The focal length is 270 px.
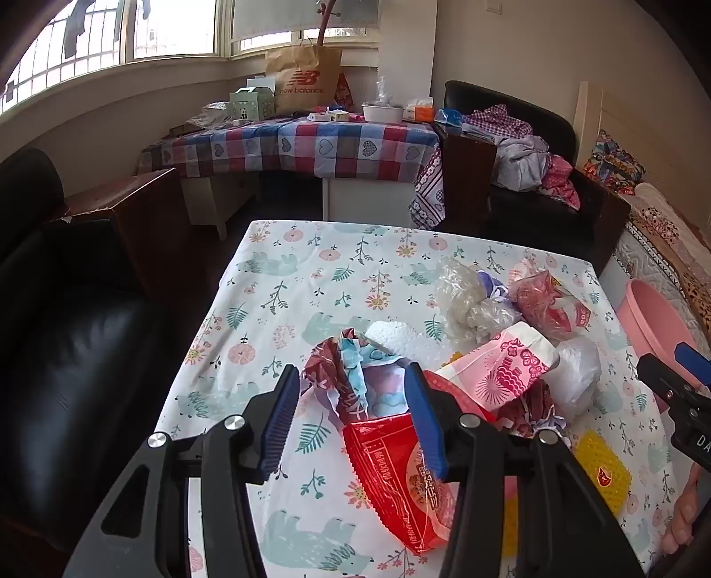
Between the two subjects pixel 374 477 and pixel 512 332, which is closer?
pixel 374 477

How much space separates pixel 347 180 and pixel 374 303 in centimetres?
82.3

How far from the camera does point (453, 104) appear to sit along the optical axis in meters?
1.005

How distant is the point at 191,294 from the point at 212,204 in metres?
0.712

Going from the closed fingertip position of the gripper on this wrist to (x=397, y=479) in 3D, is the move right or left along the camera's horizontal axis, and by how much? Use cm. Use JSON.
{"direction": "right", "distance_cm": 2.2}

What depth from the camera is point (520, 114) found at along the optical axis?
949 millimetres

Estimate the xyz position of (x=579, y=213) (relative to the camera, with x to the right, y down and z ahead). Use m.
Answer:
(1.009, -0.397, 0.869)

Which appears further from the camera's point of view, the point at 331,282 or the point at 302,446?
the point at 331,282

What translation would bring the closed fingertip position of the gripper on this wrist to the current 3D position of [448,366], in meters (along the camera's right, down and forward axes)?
(0.065, 0.010, 0.048)

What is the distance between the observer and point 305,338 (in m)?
0.224

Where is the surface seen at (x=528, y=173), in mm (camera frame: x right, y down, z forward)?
(669, -494, 812)

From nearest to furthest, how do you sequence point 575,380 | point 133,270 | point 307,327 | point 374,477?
point 374,477 < point 575,380 < point 307,327 < point 133,270

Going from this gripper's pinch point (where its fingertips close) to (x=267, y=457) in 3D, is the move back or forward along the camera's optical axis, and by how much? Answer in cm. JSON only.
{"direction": "back", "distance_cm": 6.4}

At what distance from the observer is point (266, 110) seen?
0.974 m

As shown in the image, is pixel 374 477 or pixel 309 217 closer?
pixel 374 477

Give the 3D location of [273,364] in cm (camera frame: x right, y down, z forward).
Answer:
(-6.3, 4.9, 20.4)

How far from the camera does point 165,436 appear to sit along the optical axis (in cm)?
6.1

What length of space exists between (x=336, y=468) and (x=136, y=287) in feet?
1.569

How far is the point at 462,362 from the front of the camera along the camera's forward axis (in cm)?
17.6

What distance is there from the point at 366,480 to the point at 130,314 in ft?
1.594

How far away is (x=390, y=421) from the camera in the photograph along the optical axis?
0.431ft

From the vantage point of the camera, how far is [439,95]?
1.103 metres

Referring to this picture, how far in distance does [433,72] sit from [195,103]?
1.326 meters

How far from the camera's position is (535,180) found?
826 millimetres

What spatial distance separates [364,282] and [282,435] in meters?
0.205

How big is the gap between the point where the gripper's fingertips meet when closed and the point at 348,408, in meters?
0.048

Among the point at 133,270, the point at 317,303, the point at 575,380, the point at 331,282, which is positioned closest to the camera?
the point at 575,380
